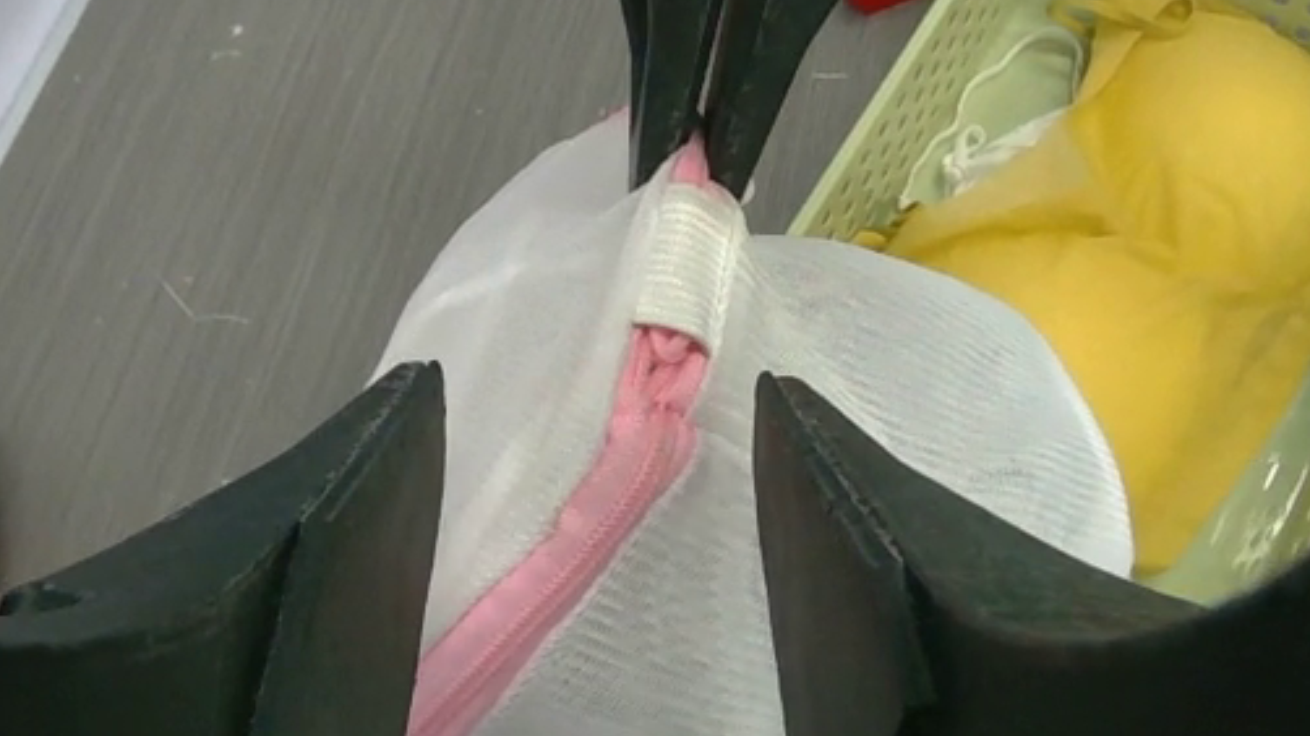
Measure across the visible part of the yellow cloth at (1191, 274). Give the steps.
Physical size ~ 13.1 cm
Edges: (1029, 149), (1309, 366)
Apparent size = sqrt((1309 - 1029)**2 + (366 - 149)**2) = 354 px
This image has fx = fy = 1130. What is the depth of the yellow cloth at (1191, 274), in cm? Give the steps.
Depth = focal length * physical size / apparent size = 1130 * 13.1 / 354 = 41.8 cm
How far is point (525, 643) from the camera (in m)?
0.158
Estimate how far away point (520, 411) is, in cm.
17.1
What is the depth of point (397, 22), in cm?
61.0
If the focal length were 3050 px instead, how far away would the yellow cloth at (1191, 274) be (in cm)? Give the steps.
Depth = focal length * physical size / apparent size = 3050 * 13.1 / 354 = 112.9 cm
